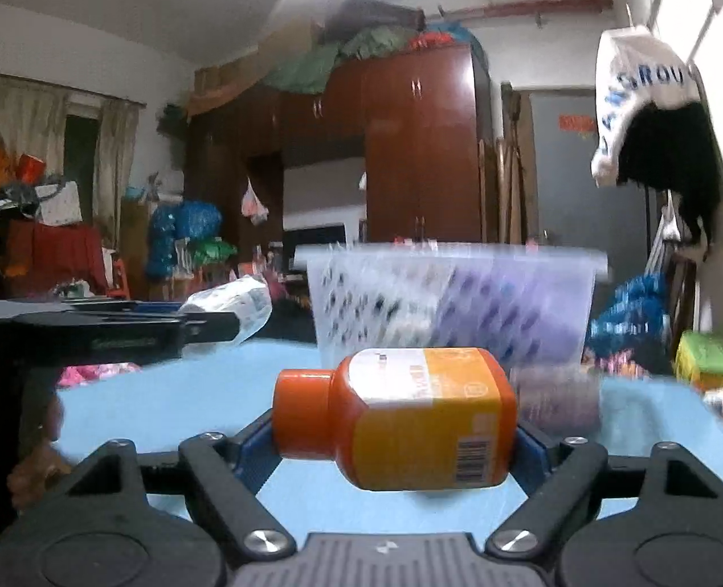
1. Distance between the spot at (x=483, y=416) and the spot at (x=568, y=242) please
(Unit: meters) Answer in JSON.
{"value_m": 2.76}
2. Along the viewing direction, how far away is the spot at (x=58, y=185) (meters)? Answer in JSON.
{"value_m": 2.56}
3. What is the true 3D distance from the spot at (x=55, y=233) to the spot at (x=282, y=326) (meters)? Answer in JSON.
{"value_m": 2.27}
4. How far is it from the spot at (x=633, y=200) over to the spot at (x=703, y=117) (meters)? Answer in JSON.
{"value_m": 1.44}
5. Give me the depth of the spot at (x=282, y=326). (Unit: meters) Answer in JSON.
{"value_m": 1.53}
